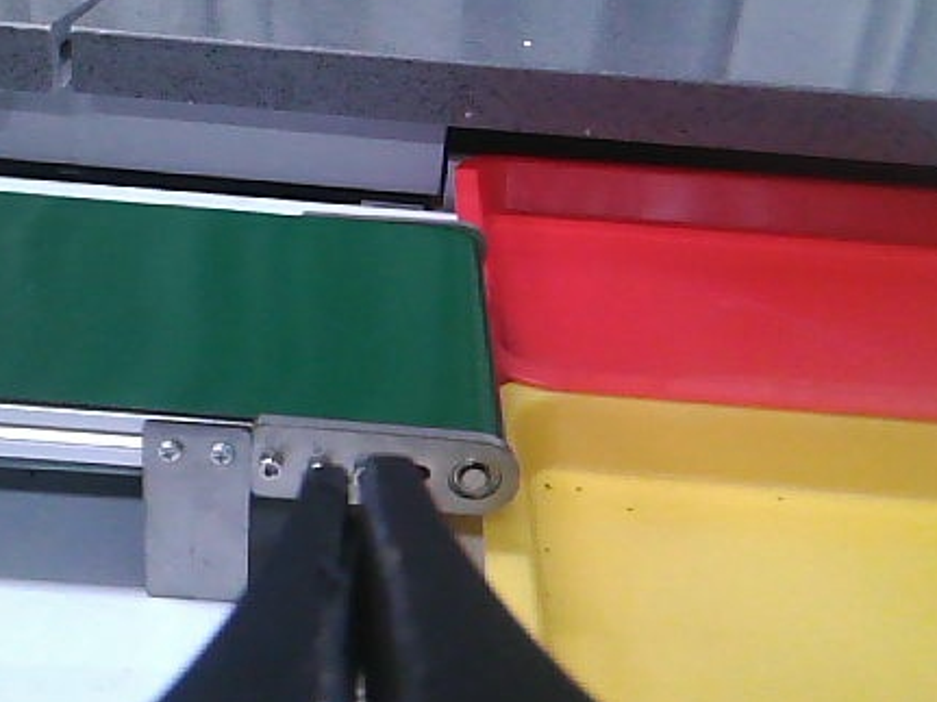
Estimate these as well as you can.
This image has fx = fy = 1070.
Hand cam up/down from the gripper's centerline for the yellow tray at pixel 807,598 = Down.
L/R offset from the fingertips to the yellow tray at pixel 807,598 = 148mm right.
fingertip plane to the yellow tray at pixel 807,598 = 202mm.
